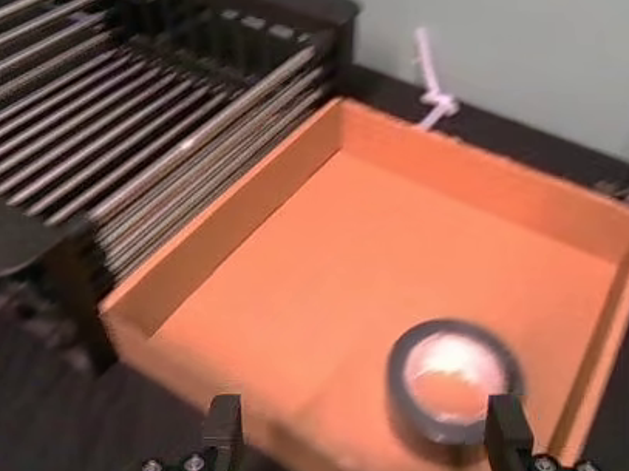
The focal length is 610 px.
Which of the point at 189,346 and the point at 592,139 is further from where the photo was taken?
the point at 592,139

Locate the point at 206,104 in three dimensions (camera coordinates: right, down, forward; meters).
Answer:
(-0.075, -0.091, 0.425)

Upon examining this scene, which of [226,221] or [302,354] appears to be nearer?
[302,354]

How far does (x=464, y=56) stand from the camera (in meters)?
0.441

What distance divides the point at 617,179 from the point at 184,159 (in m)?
0.274

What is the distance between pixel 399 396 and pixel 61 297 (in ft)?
0.467

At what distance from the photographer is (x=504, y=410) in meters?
0.170

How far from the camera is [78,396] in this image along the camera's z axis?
11.22 inches

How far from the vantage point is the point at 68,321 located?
0.260 metres

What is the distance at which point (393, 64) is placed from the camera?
0.485 meters

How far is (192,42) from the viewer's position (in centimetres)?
45.0

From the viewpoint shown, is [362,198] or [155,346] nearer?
[155,346]

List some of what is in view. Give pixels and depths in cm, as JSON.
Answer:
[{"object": "roll", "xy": [452, 379], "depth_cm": 28.4}]

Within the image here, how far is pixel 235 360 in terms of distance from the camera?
0.295 meters

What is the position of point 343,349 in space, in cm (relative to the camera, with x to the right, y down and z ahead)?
(1.5, 5.6, 29.8)

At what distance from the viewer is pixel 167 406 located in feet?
0.920

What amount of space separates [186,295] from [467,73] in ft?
0.886

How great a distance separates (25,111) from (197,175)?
192 mm
